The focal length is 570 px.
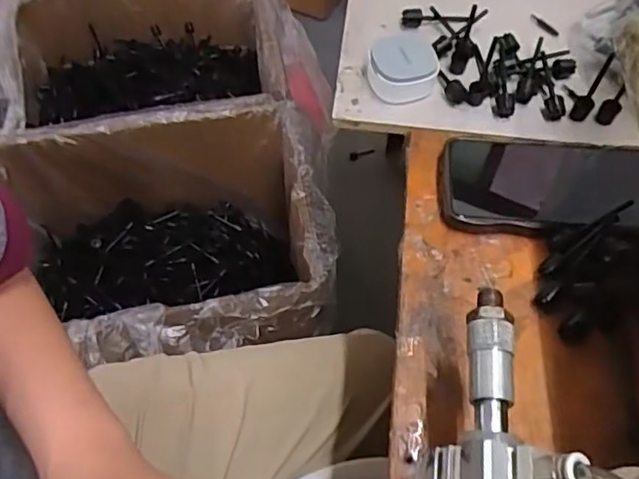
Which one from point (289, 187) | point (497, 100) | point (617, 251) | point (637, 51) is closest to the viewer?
point (637, 51)

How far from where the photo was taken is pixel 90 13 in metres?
1.02

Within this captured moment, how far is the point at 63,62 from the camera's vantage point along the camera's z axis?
109.0 cm

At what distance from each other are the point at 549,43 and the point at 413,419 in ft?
1.12

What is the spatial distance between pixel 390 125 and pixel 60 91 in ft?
2.62

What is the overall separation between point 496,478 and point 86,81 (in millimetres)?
1006

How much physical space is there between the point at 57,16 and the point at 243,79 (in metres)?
0.35

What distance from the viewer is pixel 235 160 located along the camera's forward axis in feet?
2.84

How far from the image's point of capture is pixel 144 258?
35.68 inches

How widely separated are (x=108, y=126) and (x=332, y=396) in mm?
531

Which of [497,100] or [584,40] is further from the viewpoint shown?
[584,40]

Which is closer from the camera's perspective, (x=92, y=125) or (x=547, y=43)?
(x=547, y=43)

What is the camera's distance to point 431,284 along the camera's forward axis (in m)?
0.39

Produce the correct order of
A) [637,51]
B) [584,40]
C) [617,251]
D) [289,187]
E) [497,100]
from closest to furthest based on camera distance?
[637,51]
[617,251]
[497,100]
[584,40]
[289,187]

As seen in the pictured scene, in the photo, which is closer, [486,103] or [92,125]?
[486,103]

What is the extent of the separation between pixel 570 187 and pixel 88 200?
713 millimetres

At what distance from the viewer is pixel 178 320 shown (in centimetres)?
67.0

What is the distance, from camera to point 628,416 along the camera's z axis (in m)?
0.34

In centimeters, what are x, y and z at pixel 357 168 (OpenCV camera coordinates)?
(9.0, -16.8, 135.9)

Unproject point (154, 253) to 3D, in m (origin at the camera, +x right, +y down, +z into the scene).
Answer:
(-0.265, 0.022, 0.912)

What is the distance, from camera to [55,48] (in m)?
1.06

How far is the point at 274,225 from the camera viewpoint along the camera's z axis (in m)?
0.98

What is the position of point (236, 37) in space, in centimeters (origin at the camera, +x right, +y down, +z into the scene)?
(-15.4, -37.6, 106.9)
